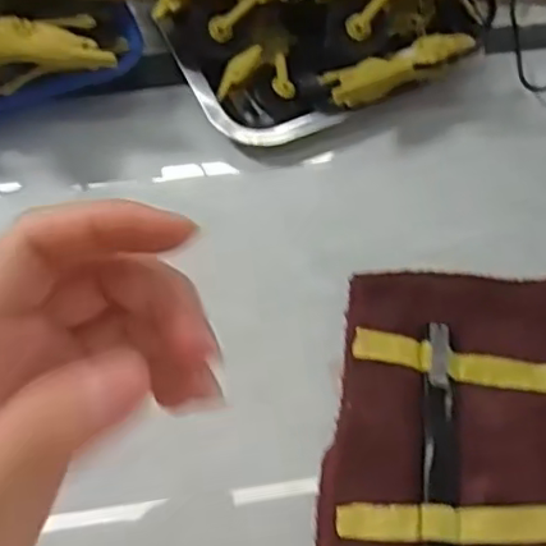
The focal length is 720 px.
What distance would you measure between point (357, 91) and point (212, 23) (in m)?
0.102

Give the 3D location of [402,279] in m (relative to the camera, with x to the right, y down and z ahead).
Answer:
(0.074, 0.003, 0.413)

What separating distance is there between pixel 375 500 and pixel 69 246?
0.808 ft

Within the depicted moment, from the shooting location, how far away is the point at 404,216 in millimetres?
458

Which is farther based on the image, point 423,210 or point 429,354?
point 423,210

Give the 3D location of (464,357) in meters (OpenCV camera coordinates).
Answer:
(0.107, 0.046, 0.403)

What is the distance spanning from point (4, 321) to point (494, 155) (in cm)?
37.5

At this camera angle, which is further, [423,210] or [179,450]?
[423,210]

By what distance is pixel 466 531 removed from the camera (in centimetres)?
36.7

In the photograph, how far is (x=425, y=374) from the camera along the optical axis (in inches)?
15.49

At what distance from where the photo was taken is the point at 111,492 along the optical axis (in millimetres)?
349

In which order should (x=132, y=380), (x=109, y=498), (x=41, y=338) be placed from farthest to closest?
(x=109, y=498) > (x=41, y=338) > (x=132, y=380)

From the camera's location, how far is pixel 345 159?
468mm

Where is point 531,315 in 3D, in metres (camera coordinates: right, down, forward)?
(0.146, 0.023, 0.408)

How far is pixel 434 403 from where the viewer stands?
38.8 centimetres

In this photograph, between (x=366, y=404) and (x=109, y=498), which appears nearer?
(x=109, y=498)

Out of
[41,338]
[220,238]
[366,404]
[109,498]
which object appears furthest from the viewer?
[220,238]

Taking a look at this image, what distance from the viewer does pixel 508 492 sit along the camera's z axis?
14.86 inches

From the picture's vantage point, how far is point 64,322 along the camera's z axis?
0.679ft

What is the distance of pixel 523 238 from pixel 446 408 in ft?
0.419

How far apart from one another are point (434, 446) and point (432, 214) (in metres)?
0.152

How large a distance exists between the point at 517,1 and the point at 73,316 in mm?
449

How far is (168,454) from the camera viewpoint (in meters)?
0.370
